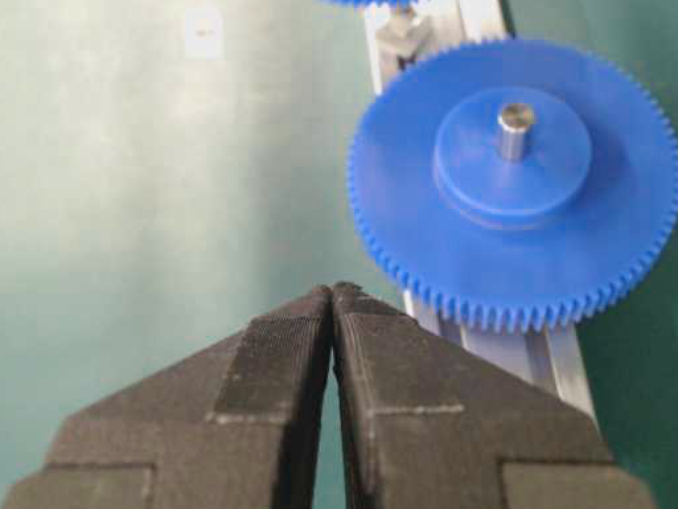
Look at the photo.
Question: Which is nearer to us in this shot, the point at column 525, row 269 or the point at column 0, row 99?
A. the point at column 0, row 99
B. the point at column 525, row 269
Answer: B

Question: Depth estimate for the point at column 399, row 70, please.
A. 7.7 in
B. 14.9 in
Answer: B

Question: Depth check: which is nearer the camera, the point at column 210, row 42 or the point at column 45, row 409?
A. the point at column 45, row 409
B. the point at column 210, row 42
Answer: A

